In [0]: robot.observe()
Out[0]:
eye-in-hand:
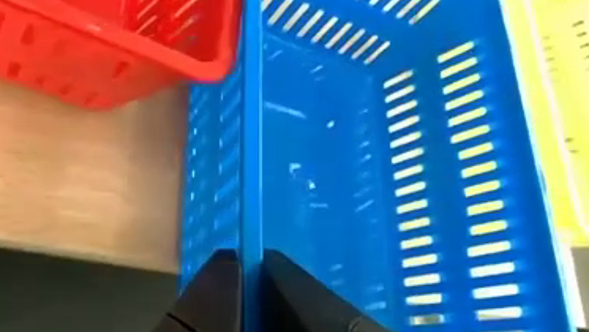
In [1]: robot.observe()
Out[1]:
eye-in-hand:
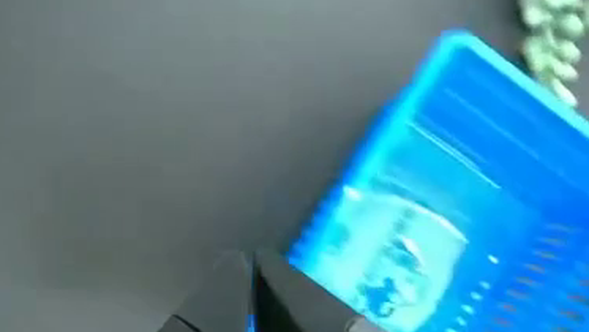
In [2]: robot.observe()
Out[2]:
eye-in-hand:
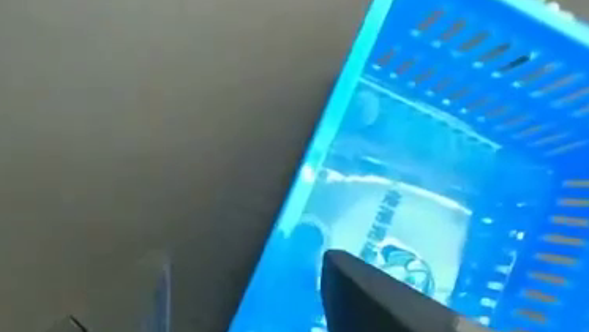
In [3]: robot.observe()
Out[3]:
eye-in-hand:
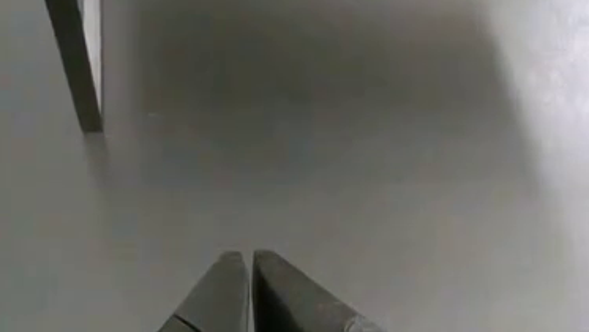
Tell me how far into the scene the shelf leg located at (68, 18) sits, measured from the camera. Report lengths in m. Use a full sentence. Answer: Looking through the camera, the shelf leg located at (68, 18) is about 0.18 m away.
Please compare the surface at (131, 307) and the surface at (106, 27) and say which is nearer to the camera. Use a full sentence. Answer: Looking at the surface at (131, 307) and the surface at (106, 27), what sits nearer the lens is the surface at (131, 307).
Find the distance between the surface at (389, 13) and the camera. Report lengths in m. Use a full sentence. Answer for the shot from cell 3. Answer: The surface at (389, 13) lies at roughly 0.33 m from the camera.
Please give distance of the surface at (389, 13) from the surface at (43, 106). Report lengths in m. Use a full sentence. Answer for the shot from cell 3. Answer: The estimated distance from the surface at (43, 106) to the surface at (389, 13) is 0.21 m.
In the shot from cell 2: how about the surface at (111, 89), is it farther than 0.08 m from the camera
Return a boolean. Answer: true
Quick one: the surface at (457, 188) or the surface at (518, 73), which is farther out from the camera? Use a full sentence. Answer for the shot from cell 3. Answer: Given the surface at (518, 73) and the surface at (457, 188), the farther one from the lens is the surface at (518, 73).
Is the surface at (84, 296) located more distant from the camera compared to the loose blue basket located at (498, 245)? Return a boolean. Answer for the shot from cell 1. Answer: false
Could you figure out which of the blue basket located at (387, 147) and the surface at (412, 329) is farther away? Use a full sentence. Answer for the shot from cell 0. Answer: Of the blue basket located at (387, 147) and the surface at (412, 329), the one sitting further away is the blue basket located at (387, 147).
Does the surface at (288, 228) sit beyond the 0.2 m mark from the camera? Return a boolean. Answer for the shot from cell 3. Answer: true
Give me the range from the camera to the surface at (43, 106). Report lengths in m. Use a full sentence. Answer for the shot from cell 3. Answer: Relative to the camera, the surface at (43, 106) sits at a depth of 0.25 m.
